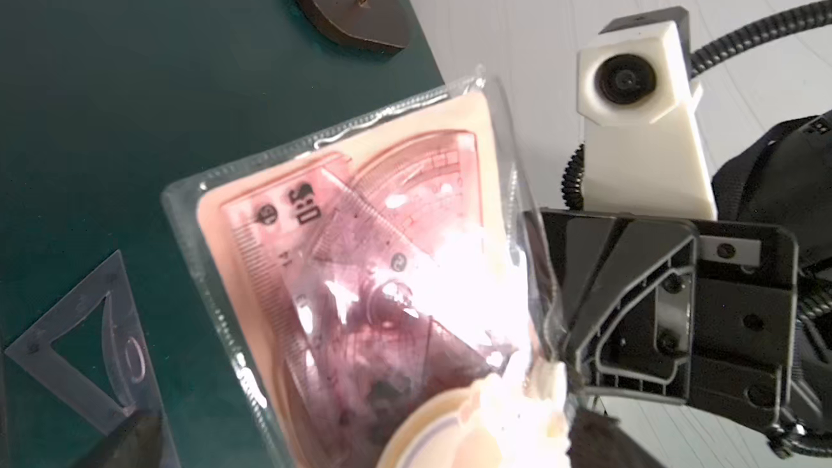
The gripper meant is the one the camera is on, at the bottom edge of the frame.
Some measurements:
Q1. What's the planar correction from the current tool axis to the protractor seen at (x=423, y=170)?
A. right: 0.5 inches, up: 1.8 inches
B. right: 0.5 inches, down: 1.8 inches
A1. A. right: 0.5 inches, up: 1.8 inches

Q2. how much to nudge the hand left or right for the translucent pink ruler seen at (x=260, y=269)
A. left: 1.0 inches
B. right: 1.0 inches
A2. A. left: 1.0 inches

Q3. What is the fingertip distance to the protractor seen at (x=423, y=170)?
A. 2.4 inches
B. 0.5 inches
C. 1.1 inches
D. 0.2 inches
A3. A. 2.4 inches

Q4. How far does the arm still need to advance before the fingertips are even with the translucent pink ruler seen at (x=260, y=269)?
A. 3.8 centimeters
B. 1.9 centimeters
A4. B. 1.9 centimeters

